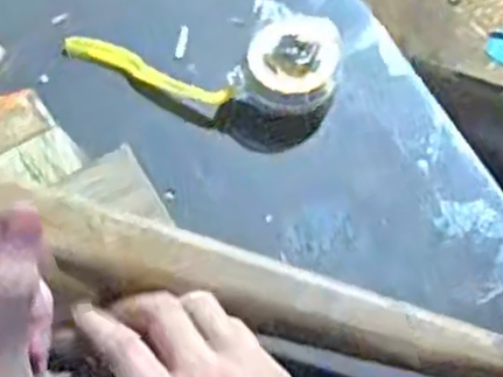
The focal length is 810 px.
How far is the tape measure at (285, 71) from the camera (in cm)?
52.0
